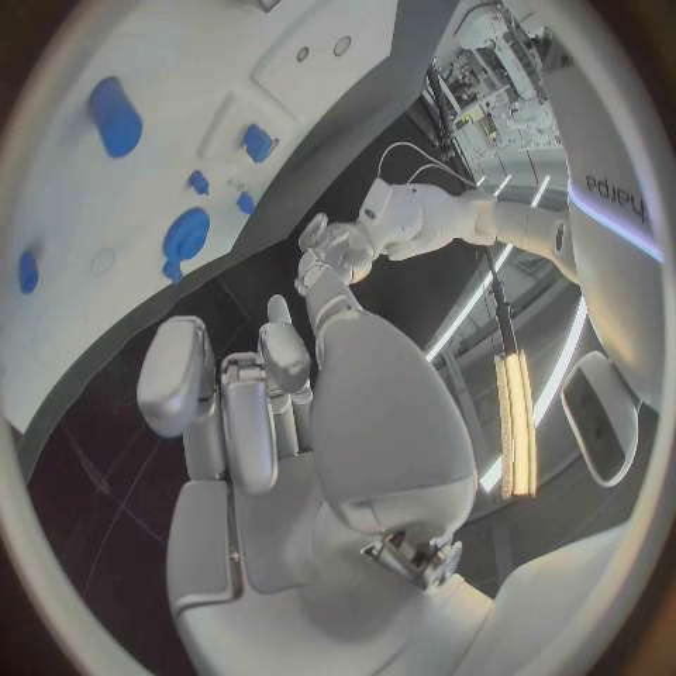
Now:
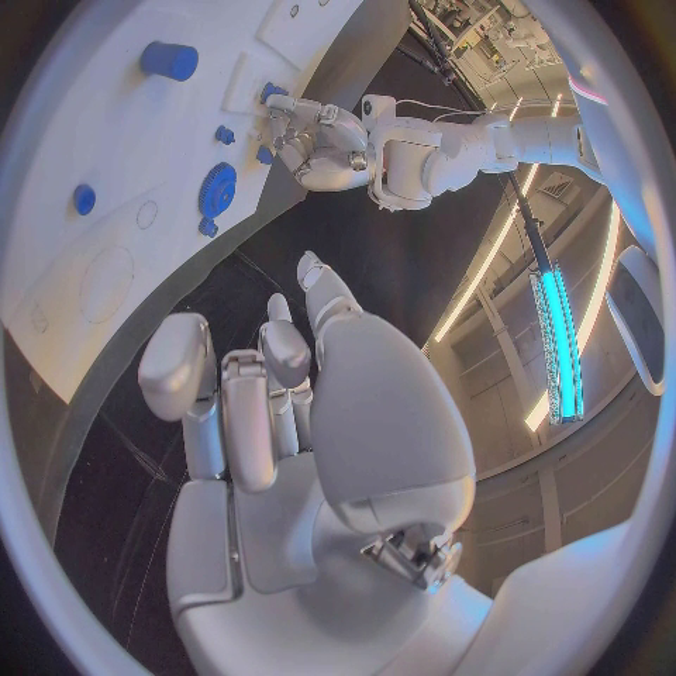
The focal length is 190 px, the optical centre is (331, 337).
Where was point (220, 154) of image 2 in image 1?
[192, 199]
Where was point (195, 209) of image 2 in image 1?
[158, 252]
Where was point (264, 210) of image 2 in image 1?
[238, 251]
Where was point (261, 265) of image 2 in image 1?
[232, 293]
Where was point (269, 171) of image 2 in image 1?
[249, 217]
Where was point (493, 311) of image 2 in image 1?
[456, 371]
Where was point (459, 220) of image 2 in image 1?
[433, 285]
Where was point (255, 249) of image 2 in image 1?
[229, 276]
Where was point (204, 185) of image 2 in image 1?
[171, 230]
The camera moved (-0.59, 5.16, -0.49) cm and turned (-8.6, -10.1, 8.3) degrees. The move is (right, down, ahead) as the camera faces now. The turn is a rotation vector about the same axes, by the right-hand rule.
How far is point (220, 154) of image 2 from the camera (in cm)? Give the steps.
In image 1: (192, 199)
Lens distortion: too large to triangulate
Estimated depth ≈ 15.5 cm
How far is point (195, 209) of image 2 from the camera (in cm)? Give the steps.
In image 1: (158, 252)
Lens distortion: too large to triangulate
Estimated depth ≈ 17.2 cm
